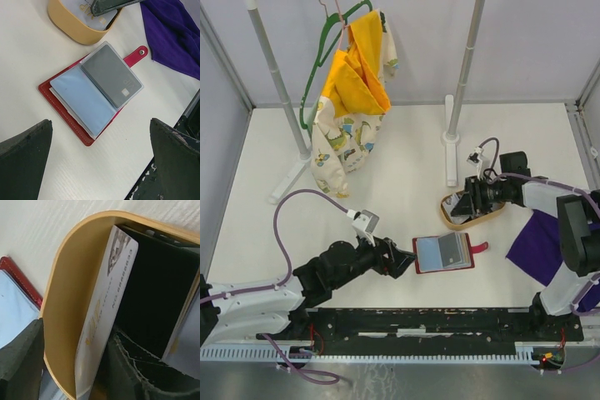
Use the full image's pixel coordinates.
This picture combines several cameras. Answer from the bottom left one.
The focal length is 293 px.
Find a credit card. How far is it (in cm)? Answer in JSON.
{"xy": [100, 311], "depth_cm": 14.1}
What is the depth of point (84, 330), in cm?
15.7
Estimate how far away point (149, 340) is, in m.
0.141
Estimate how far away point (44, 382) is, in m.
0.213
